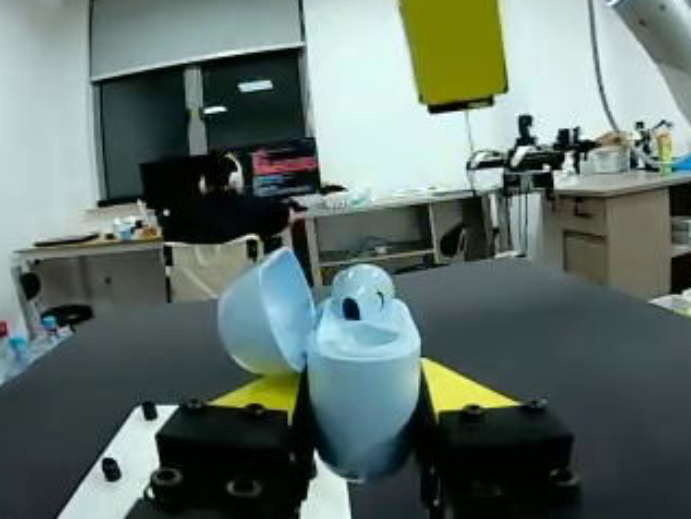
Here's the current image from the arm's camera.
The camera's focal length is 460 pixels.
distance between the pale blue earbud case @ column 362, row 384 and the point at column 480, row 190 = 241 centimetres
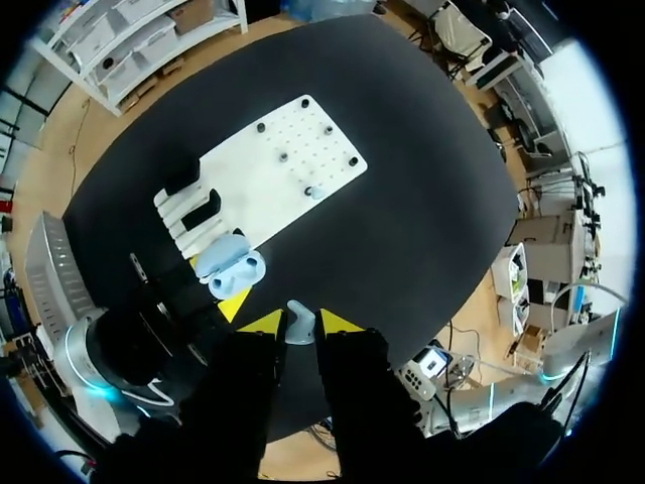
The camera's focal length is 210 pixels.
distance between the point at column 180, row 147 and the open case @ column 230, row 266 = 25 centimetres
